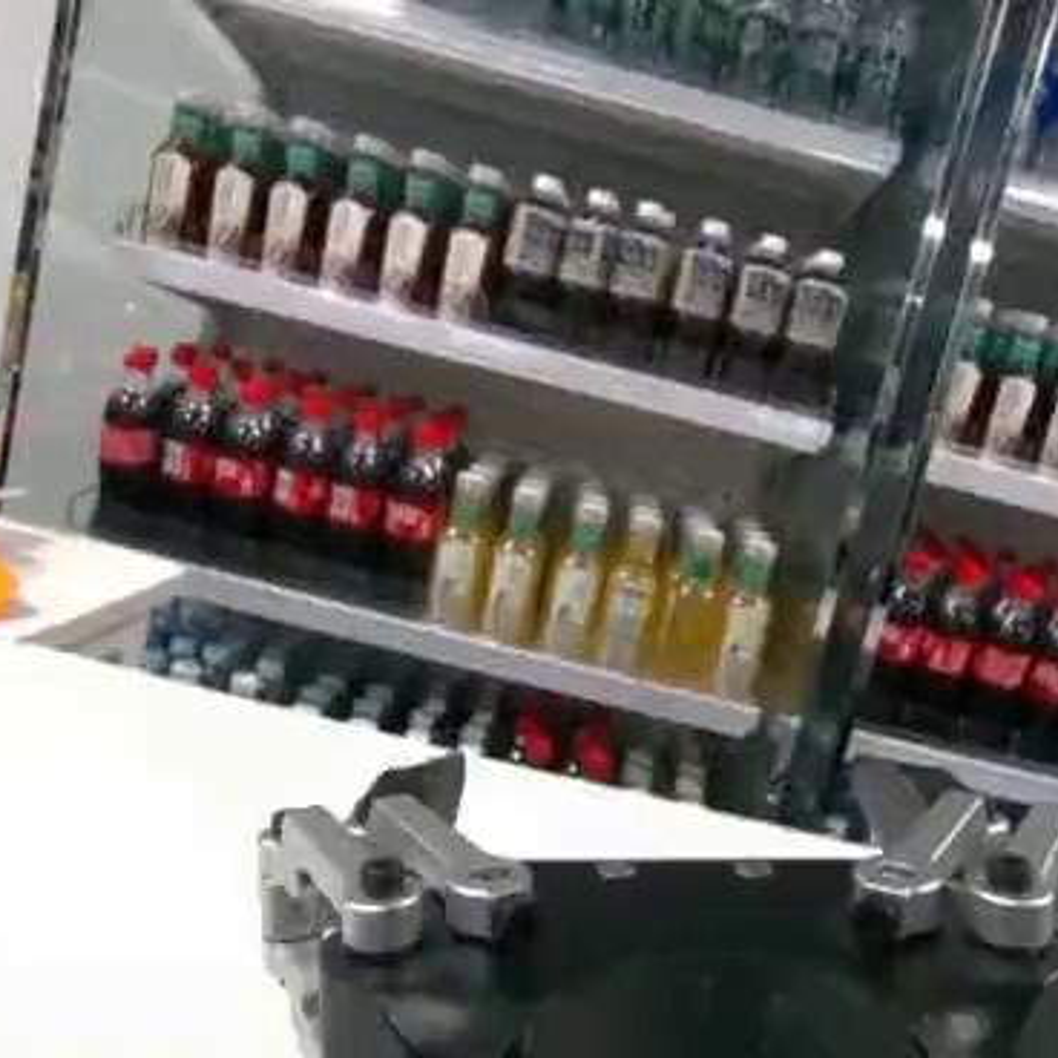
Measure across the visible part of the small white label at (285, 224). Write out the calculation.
Physical span ≈ 10.1 cm
Opposite edges: (279, 267), (292, 182)
Span in pixels = √((292 - 279)² + (267 - 182)²) = 86 px
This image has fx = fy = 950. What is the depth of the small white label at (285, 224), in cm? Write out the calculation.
Depth = focal length × physical span / span in pixels = 950 × 10.1 / 86 = 111.6 cm
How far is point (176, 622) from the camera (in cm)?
134.3
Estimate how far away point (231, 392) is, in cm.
117.6
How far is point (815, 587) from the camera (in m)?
1.092
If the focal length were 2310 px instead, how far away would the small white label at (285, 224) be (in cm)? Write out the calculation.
Depth = focal length × physical span / span in pixels = 2310 × 10.1 / 86 = 271.3 cm
